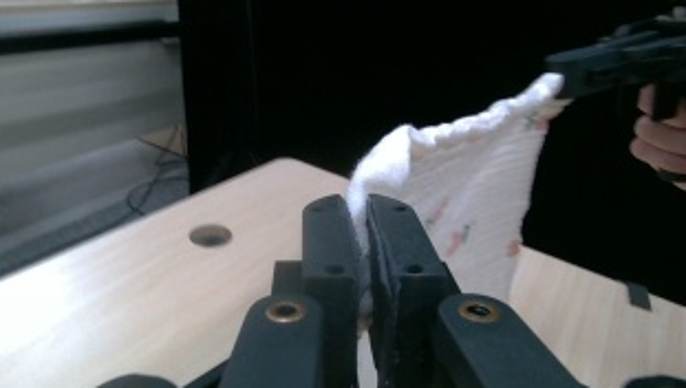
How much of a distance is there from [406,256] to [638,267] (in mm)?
1254

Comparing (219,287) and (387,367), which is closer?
(387,367)

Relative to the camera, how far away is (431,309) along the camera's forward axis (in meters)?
0.077

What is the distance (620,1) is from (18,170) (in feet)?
5.346

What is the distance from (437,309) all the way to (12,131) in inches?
64.12

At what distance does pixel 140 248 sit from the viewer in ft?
1.665

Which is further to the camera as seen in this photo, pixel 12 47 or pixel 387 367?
pixel 12 47

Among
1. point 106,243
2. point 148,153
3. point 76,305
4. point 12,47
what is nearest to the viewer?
point 76,305

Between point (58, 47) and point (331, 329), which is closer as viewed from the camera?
point (331, 329)

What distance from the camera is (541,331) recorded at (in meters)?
0.476

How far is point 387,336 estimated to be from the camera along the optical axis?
0.264ft

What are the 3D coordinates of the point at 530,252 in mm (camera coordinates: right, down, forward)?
(228, 72, 602)

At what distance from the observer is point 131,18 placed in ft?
5.166

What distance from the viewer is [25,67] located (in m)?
1.323

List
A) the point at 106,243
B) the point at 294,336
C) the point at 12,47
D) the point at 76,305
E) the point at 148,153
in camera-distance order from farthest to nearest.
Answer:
the point at 148,153 → the point at 12,47 → the point at 106,243 → the point at 76,305 → the point at 294,336

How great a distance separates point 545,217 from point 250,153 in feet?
3.069

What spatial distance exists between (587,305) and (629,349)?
0.063 m

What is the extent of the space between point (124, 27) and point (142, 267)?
1.342 metres

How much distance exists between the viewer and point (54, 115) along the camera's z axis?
56.92 inches

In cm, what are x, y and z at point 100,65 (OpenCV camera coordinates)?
(-80.0, -42.5, 152.8)

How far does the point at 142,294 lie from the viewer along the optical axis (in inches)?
17.45

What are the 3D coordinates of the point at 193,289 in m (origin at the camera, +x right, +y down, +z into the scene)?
(-0.148, 0.095, 0.460)

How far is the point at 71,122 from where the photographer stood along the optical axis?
1.501m
